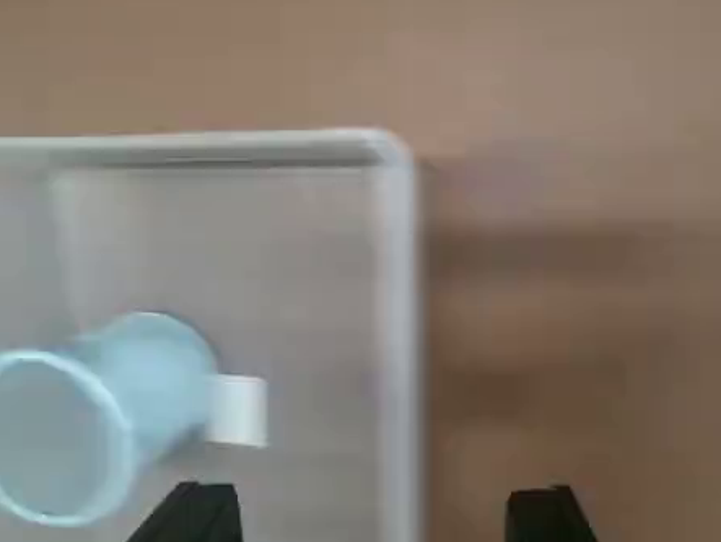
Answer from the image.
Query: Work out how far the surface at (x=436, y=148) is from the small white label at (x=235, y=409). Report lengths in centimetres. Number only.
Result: 20.1
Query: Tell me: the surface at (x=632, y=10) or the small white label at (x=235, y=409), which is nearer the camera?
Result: surface at (x=632, y=10)
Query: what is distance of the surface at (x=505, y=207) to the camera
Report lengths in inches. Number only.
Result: 13.5
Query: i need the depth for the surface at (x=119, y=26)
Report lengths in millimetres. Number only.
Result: 376
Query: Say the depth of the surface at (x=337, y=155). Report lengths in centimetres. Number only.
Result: 35.8
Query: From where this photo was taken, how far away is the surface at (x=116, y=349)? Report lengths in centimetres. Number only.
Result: 34.5
